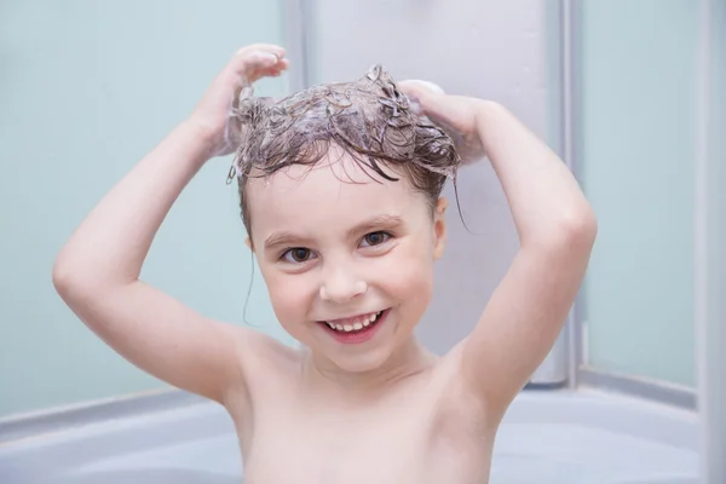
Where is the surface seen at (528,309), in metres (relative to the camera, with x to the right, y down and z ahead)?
(0.13, 0.05, 0.72)

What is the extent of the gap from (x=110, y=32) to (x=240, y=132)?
34 centimetres

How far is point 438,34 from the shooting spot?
39.8 inches

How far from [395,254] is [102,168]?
57 cm

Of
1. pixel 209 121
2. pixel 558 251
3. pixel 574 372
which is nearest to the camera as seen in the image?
pixel 558 251

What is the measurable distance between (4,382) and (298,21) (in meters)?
0.59

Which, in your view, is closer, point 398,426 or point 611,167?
point 398,426

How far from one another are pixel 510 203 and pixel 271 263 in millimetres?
207

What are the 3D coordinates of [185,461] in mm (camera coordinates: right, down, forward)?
(-215, 267, 1086)

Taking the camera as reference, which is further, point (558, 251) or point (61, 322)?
point (61, 322)

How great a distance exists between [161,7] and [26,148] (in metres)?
0.25

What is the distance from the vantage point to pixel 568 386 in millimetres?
1106

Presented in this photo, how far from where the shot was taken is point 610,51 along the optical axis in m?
1.02

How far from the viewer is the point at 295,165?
0.72 metres

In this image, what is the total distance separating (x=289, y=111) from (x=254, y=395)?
27 cm

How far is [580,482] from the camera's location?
0.99m

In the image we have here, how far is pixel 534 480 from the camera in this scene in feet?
3.29

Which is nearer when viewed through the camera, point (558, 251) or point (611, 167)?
point (558, 251)

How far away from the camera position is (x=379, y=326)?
740 mm

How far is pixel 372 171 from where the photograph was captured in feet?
2.37

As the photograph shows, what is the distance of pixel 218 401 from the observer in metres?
0.89

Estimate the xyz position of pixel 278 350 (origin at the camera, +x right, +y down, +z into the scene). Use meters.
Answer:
(-0.08, 0.11, 0.87)

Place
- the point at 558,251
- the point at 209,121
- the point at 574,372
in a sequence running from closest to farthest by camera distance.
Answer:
the point at 558,251 → the point at 209,121 → the point at 574,372
